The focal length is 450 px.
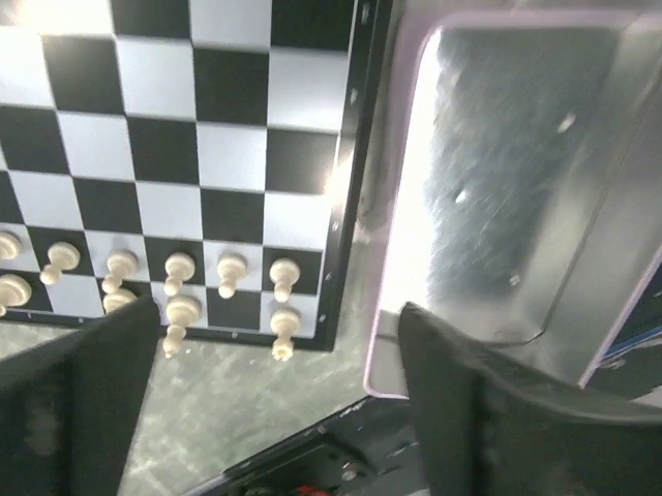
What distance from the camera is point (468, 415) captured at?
90 mm

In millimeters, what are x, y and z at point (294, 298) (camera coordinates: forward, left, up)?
(253, 21, -28)

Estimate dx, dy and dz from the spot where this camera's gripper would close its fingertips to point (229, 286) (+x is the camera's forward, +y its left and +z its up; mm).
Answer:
(73, 33, -1)

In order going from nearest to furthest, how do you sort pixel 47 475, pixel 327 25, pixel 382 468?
pixel 47 475 → pixel 327 25 → pixel 382 468

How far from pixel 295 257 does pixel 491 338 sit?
13.9cm

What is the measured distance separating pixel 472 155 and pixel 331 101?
0.076 meters

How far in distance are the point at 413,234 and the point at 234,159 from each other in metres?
0.103

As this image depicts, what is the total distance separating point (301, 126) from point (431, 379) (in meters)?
0.127

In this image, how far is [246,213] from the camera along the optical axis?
22.1cm

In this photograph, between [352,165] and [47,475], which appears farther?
[352,165]

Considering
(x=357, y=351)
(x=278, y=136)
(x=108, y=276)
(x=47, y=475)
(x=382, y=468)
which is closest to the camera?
(x=47, y=475)

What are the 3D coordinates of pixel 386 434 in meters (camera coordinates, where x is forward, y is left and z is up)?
(0.350, -0.043, -0.145)

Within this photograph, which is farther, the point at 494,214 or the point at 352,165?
the point at 494,214

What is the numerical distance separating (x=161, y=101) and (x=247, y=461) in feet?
1.035

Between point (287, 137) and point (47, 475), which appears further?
point (287, 137)

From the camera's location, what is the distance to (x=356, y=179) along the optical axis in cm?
21.2

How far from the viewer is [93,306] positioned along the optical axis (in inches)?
10.05

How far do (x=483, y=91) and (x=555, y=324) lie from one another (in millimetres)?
148

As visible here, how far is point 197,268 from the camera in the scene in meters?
0.240

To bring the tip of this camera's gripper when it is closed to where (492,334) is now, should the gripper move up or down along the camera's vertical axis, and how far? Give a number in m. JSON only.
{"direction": "down", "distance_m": 0.035}

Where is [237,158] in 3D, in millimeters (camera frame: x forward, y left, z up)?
(204, 44, 41)

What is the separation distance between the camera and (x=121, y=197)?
0.704 feet

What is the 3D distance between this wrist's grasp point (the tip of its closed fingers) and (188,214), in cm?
9.7

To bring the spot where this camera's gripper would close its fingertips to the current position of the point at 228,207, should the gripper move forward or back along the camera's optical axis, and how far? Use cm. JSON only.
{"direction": "forward", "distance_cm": 7.1}

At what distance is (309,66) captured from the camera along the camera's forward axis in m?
0.183

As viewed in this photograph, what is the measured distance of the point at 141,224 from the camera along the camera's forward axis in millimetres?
224

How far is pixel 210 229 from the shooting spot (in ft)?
0.742
